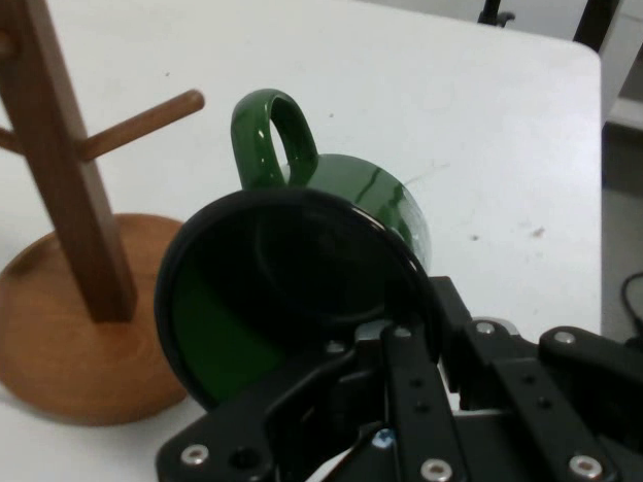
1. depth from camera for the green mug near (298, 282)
24.8 cm, roughly.
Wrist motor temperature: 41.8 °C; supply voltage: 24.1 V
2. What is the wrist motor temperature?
41.8 °C
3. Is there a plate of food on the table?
No, there is no plate of food on the table.
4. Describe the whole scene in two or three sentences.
A black robotic gripper is at the rim of a shiny green mug over a white table. A wooden stand with a round base and pegs is on the left. A grey floor and some dark objects can be seen past the table's edge.
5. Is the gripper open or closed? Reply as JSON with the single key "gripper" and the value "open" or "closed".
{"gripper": "closed"}
